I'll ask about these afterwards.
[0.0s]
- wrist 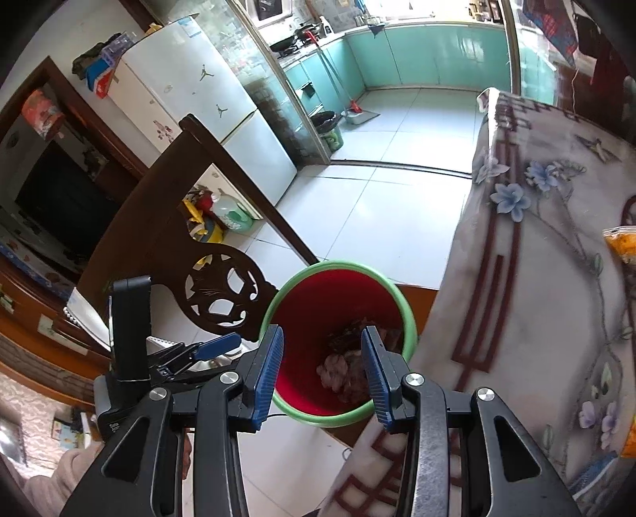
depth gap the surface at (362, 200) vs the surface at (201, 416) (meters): 1.30
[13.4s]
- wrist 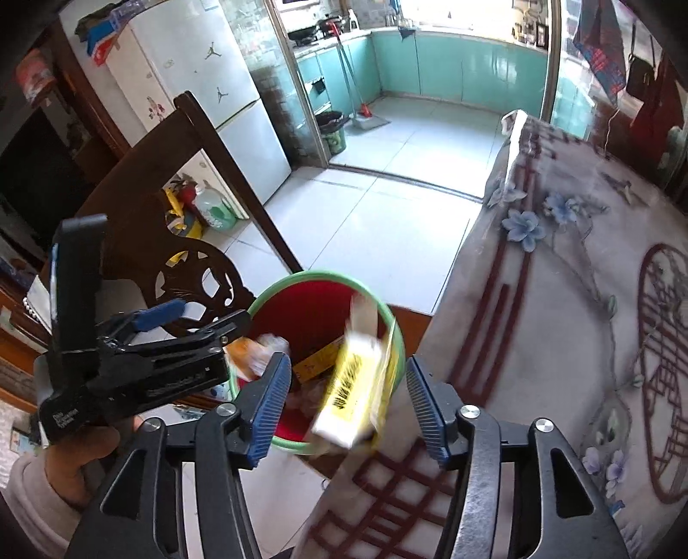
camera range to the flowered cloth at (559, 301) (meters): 0.21
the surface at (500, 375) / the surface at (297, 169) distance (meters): 1.82
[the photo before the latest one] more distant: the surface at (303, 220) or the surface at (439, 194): surface at (303, 220)
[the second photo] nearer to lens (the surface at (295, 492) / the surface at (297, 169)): surface at (295, 492)
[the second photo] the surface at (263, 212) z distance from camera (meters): 0.44
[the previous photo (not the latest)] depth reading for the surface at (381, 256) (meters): 1.13
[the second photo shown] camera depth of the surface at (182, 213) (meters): 1.43
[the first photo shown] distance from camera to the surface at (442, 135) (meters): 1.38
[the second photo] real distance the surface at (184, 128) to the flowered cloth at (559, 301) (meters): 0.52
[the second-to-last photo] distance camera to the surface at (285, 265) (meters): 1.35
